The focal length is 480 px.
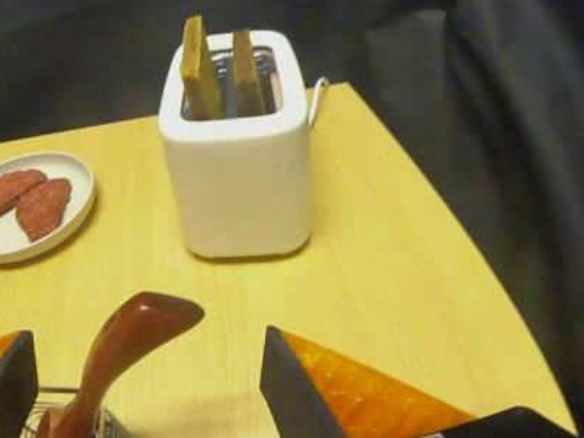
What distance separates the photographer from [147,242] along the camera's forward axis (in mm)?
460

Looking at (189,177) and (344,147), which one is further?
(344,147)

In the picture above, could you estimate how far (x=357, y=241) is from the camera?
45.0cm

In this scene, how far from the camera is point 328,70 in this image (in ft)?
2.67

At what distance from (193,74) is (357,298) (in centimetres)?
24.9

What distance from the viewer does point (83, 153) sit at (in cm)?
59.9

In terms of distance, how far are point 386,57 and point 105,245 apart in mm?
616

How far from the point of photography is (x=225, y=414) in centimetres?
31.5

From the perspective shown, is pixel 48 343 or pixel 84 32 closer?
pixel 48 343

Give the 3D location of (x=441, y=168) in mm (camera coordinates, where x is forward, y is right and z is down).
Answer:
(901, 305, -99)

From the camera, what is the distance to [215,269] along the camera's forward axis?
430mm

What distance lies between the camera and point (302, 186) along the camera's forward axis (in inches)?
15.28

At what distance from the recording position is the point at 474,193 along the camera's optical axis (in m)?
0.84

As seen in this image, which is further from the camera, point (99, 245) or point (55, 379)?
point (99, 245)

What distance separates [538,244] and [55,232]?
2.441 feet

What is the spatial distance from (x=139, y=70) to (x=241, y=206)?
0.45 meters

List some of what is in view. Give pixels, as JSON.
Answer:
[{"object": "wooden spoon", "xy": [105, 383]}]

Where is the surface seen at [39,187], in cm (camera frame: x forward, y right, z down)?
(51.0, -30.6, -3.7)
